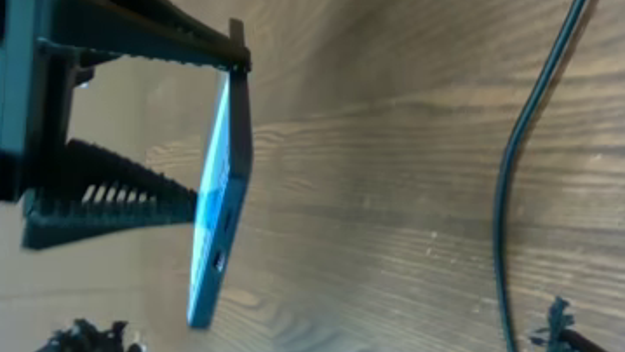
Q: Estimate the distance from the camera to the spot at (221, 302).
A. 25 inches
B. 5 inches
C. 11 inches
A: A
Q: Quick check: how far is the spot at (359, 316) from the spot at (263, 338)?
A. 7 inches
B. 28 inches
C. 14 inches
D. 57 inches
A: A
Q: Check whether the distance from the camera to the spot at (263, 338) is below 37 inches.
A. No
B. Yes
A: B
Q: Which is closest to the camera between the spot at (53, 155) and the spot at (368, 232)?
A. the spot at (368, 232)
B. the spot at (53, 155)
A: B
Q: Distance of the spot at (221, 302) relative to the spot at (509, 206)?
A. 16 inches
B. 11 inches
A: A
